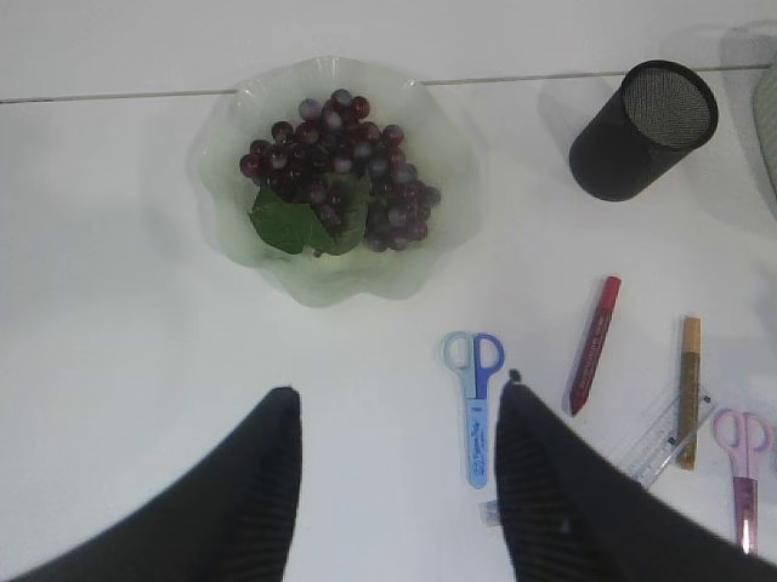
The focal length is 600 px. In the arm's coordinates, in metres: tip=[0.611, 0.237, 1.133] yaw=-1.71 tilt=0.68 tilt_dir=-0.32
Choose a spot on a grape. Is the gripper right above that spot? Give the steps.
Grape: pixel (308, 109)
Spot straight below the gripper: (324, 447)
Offset right in the picture ≈ -0.026 m
Offset up in the picture ≈ 0.258 m
Picture right, in the arm's axes = (cos(yaw), sin(yaw)) = (cos(-1.71), sin(-1.71)) = (-0.139, -0.990)
Picture up, in the arm's axes = (-sin(yaw), cos(yaw)) = (0.990, -0.139)
Move = offset right · picture right + offset up · picture up = -0.026 · (-0.139, -0.990) + 0.258 · (0.990, -0.139) = (0.259, -0.010) m
Goal = tip + move = (0.611, 0.237) + (0.259, -0.010) = (0.870, 0.227) m
Length of the move = √(0.259² + (-0.010)²) = 0.259 m
Lined up (within 0.02 m)? 0.259 ≥ 0.02, so no
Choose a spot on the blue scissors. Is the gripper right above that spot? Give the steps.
Blue scissors: pixel (474, 375)
Spot straight below the gripper: (324, 447)
Offset right in the picture ≈ 0.121 m
Offset up in the picture ≈ 0.058 m
Picture right, in the arm's axes = (cos(yaw), sin(yaw)) = (cos(-1.71), sin(-1.71)) = (-0.139, -0.990)
Picture up, in the arm's axes = (-sin(yaw), cos(yaw)) = (0.990, -0.139)
Move = offset right · picture right + offset up · picture up = 0.121 · (-0.139, -0.990) + 0.058 · (0.990, -0.139) = (0.041, -0.128) m
Goal = tip + move = (0.611, 0.237) + (0.041, -0.128) = (0.652, 0.109) m
Length of the move = √(0.041² + (-0.128)²) = 0.134 m
Lined up (within 0.02 m)? 0.134 ≥ 0.02, so no
